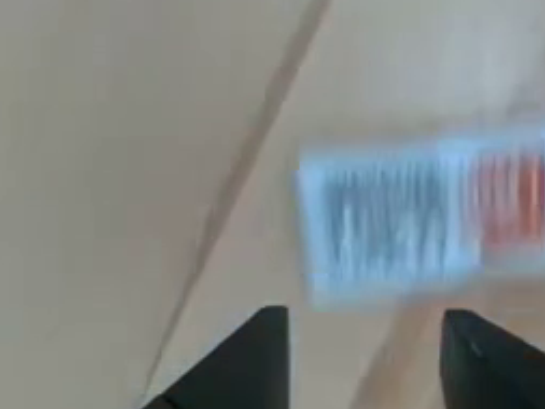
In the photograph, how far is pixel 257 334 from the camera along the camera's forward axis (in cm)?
9.4

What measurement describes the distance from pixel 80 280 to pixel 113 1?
6.0 cm

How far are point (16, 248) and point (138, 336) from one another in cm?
3.3

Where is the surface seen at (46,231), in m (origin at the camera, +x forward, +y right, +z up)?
(0.152, -0.048, -0.006)

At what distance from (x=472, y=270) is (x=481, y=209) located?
1.4 cm

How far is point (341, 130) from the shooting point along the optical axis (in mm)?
148

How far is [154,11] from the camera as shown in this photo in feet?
0.47

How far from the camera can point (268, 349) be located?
89 millimetres

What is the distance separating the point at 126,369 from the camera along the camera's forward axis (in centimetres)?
15.7

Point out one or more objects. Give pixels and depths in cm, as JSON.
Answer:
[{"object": "small flat rectangular paper packet", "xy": [446, 214], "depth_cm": 15.1}]

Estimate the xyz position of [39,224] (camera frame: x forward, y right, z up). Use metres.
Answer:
(0.151, -0.050, -0.004)

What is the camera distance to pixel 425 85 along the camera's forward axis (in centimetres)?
14.6

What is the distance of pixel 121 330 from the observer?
156mm

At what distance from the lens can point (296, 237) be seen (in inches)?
5.97
